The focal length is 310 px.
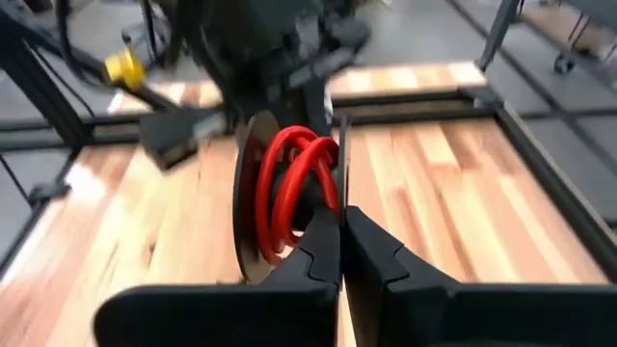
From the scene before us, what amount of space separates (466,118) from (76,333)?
2.085 feet

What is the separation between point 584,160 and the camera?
4.904ft

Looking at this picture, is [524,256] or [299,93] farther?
[524,256]

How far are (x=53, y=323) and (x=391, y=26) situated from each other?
9.210 feet

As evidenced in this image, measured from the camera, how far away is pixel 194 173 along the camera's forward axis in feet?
1.63

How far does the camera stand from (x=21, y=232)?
44.0cm

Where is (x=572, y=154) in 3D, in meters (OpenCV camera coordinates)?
(1.307, -0.079, 1.523)

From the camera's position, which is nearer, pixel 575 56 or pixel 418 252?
pixel 418 252

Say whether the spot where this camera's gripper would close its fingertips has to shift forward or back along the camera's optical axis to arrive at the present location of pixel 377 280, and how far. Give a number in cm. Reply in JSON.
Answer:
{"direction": "back", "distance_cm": 4.6}

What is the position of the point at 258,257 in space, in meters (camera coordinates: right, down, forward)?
(-0.018, 0.033, 0.118)

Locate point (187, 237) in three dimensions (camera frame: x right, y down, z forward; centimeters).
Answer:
(-16.1, 9.0, 41.8)

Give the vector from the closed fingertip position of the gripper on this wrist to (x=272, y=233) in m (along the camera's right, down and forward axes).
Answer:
(-0.024, 0.005, 0.006)

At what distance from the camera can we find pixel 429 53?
7.430 feet

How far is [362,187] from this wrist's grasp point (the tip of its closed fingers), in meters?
0.36

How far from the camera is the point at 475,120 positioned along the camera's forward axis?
1.789 feet

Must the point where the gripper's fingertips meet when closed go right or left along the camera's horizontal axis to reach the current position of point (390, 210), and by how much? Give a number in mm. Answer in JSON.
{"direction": "right", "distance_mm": 105}

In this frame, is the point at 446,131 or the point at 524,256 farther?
the point at 446,131

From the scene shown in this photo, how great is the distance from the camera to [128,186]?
486 mm

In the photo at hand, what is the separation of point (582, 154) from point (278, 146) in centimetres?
195.9

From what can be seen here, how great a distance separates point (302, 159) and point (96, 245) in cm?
43.0

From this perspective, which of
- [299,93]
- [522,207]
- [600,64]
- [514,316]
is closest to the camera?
[514,316]

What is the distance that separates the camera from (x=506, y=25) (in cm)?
167.6

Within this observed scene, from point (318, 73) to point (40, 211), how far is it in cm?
49.2

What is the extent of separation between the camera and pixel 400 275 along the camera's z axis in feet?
0.20

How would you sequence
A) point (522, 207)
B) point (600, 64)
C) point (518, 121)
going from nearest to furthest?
point (522, 207), point (518, 121), point (600, 64)

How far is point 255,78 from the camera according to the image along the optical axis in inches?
8.07

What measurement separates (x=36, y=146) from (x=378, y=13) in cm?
284.1
